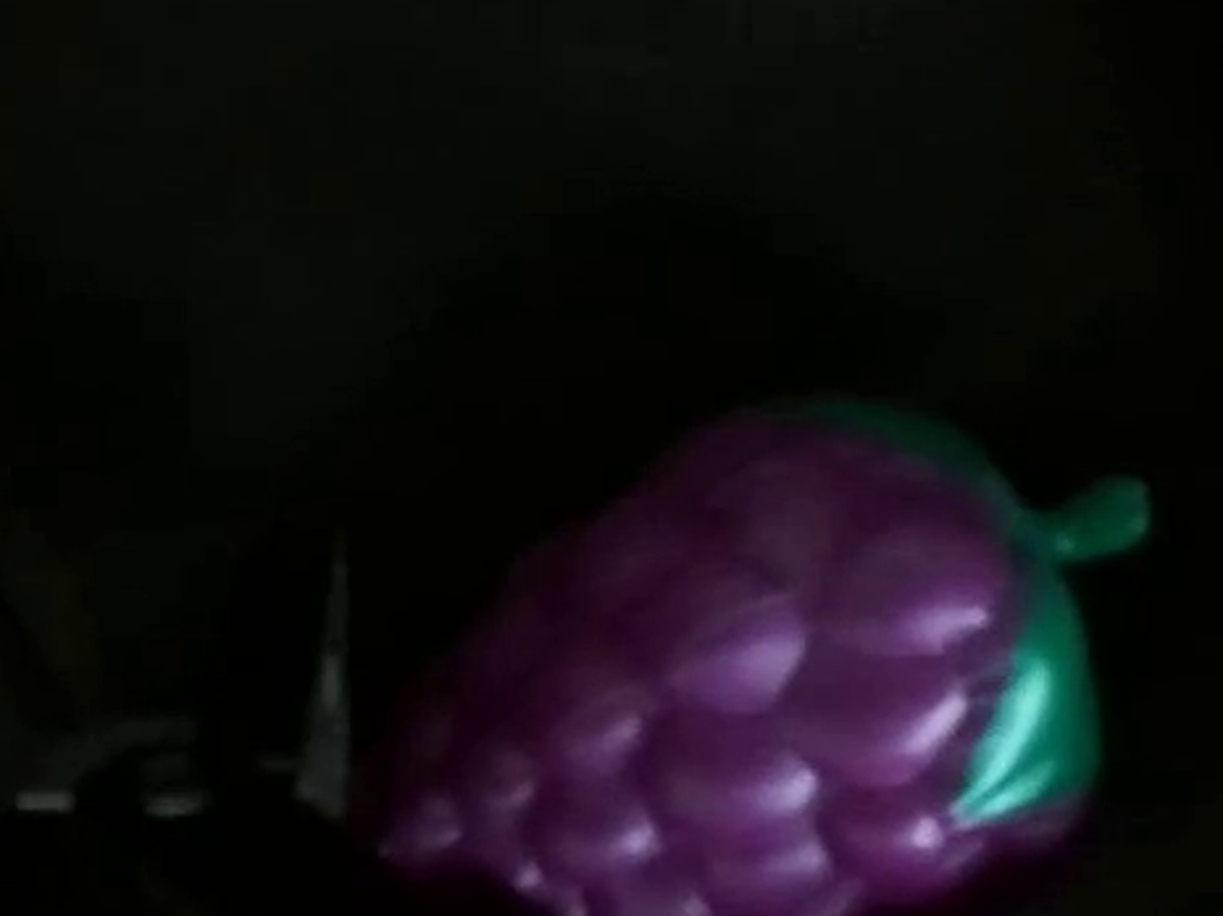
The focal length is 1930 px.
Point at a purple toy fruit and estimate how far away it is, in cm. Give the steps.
Position in the image: (748, 725)
Opposite edges: (495, 605), (1088, 787)
Size in pixels = sqrt((1088 - 495)**2 + (787 - 605)**2) = 620 px
Real size ~ 5.6 cm
Depth = focal length * real size / size in pixels = 1930 * 5.6 / 620 = 17.4 cm
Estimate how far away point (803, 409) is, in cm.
18.4
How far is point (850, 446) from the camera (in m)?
0.178
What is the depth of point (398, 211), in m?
0.179
